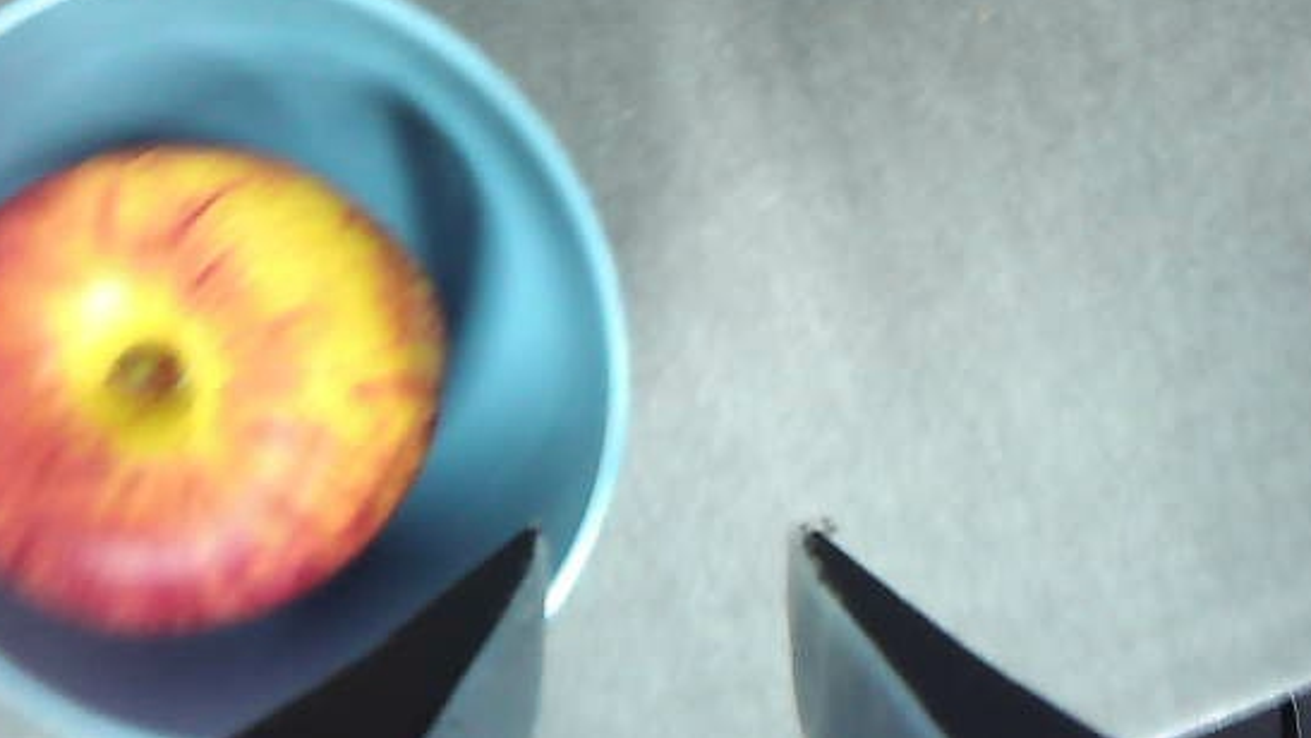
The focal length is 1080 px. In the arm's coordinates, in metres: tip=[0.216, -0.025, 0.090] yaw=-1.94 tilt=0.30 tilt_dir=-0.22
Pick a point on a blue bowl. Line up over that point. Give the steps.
Blue bowl: pixel (264, 51)
Where the gripper would land: (691, 443)
Gap right in the picture ≈ -0.074 m
Gap up in the picture ≈ 0.071 m
Picture right, in the arm's axes = (cos(yaw), sin(yaw)) = (cos(-1.94), sin(-1.94)) = (-0.361, -0.933)
Picture up, in the arm's axes = (-sin(yaw), cos(yaw)) = (0.933, -0.361)
Move = gap right · picture right + gap up · picture up = -0.074 · (-0.361, -0.933) + 0.071 · (0.933, -0.361) = (0.093, 0.043) m
New position = tip + move = (0.216, -0.025) + (0.093, 0.043) = (0.309, 0.018) m
Distance to move = √(0.093² + 0.043²) = 0.102 m
Already lined up (within 0.02 m)? 0.102 ≥ 0.02, so no
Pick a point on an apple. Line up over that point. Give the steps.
Apple: pixel (173, 363)
Where the gripper would land: (691, 443)
Gap right in the picture ≈ -0.073 m
Gap up in the picture ≈ 0.021 m
Picture right, in the arm's axes = (cos(yaw), sin(yaw)) = (cos(-1.94), sin(-1.94)) = (-0.361, -0.933)
Picture up, in the arm's axes = (-sin(yaw), cos(yaw)) = (0.933, -0.361)
Move = gap right · picture right + gap up · picture up = -0.073 · (-0.361, -0.933) + 0.021 · (0.933, -0.361) = (0.046, 0.061) m
New position = tip + move = (0.216, -0.025) + (0.046, 0.061) = (0.262, 0.036) m
Distance to move = √(0.046² + 0.061²) = 0.076 m
Already lined up (within 0.02 m)? 0.076 ≥ 0.02, so no
